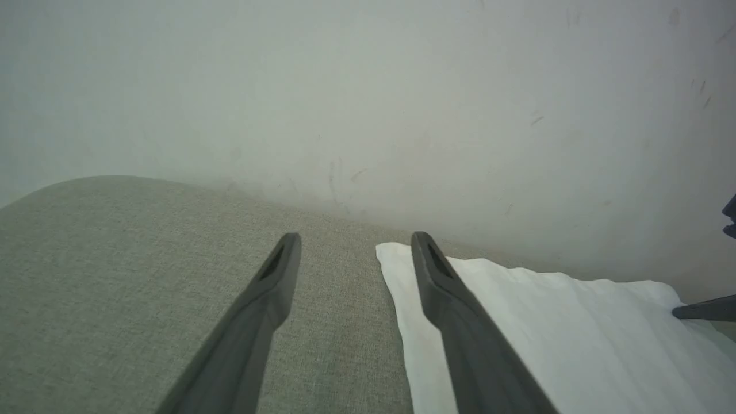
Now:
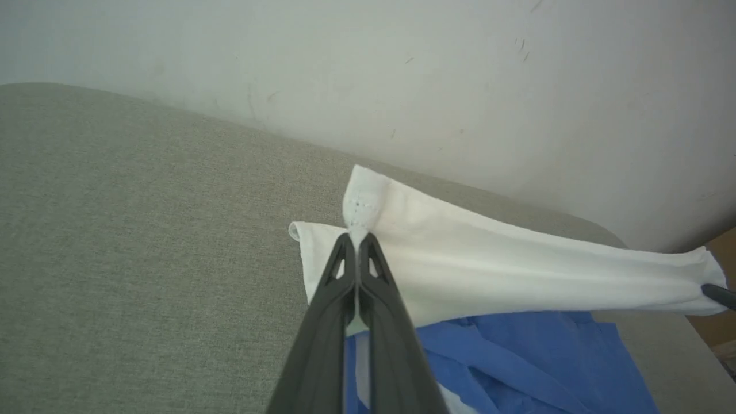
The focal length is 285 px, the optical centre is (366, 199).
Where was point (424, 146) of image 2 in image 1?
[551, 225]
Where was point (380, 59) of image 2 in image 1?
[495, 121]
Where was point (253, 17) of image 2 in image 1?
[339, 89]
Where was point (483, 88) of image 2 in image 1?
[642, 146]
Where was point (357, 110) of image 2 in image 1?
[461, 185]
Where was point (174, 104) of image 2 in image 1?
[249, 190]
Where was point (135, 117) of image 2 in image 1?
[197, 223]
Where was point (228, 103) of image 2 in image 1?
[306, 186]
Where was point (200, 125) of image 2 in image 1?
[275, 230]
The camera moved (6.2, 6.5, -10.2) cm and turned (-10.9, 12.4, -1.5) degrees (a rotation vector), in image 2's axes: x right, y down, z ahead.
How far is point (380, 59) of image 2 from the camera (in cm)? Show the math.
Match in image 1: (495, 121)
Lens distortion: small
Corrected for the turn = (495, 121) rotated by (10.9, -12.4, 1.5) degrees = (435, 70)
Disparity in x = 435 − 380 = 55 px
Pixels from centre = 435 − 366 = 69 px
Depth = (focal length × move right − pixels from centre × move ahead) ÷ disparity = (285 × 6.2 − 69 × (-10.2)) ÷ 55 = (1767 − (-703.8)) ÷ 55 = 2470.8 ÷ 55 = 44.9 cm
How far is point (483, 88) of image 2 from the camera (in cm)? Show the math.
Match in image 1: (642, 146)
Lens distortion: too large to triangulate
Depth by eye ≈ 48.4 cm
